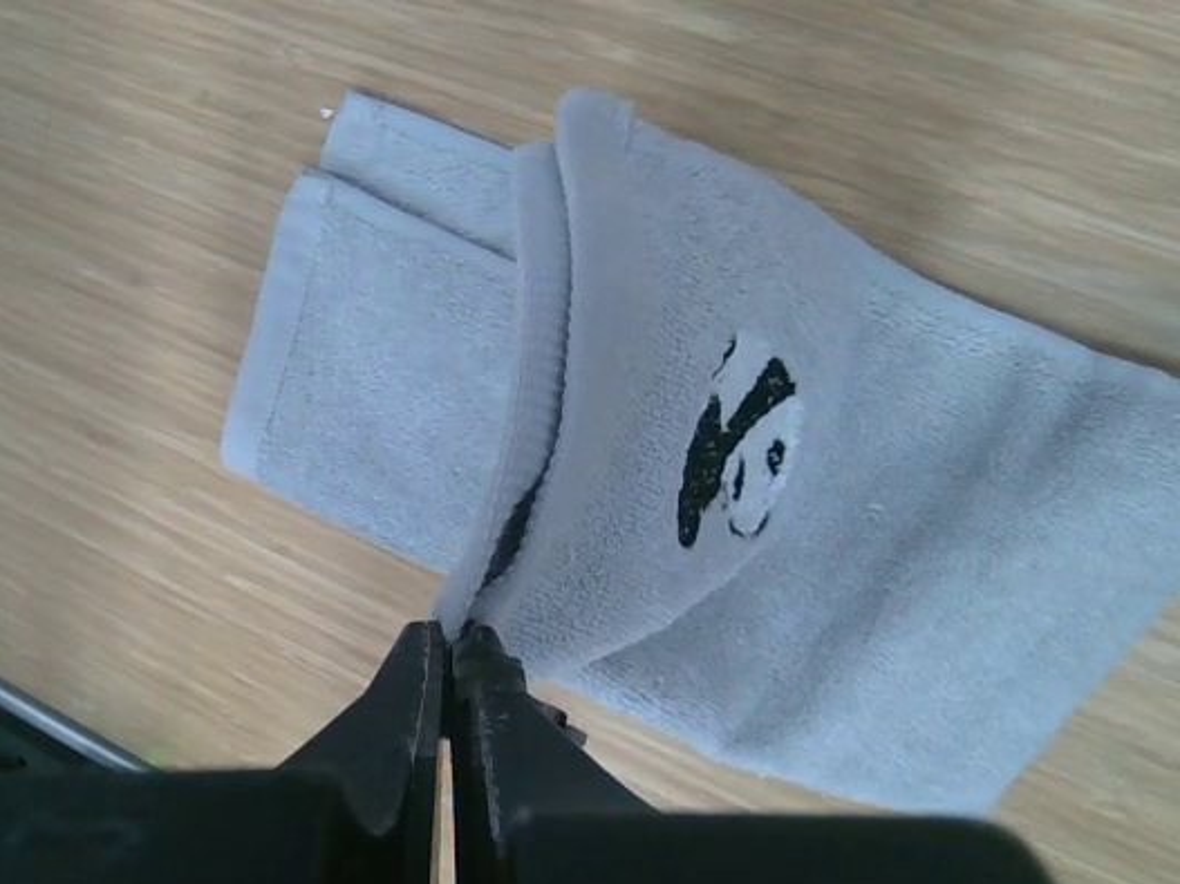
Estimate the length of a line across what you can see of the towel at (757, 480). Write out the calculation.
Actual size ≈ 28.9 cm
Endpoints: (276, 240), (1121, 662)
Size in the image = √((1121 - 276)² + (662 - 240)²) = 945 px
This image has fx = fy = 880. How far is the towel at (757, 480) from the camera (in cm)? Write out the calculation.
Distance = focal length · actual size / size in the image = 880 · 28.9 / 945 = 26.9 cm
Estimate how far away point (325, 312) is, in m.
0.30
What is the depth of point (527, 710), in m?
0.10
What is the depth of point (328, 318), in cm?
30.0
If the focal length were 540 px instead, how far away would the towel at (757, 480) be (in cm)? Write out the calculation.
Distance = focal length · actual size / size in the image = 540 · 28.9 / 945 = 16.5 cm
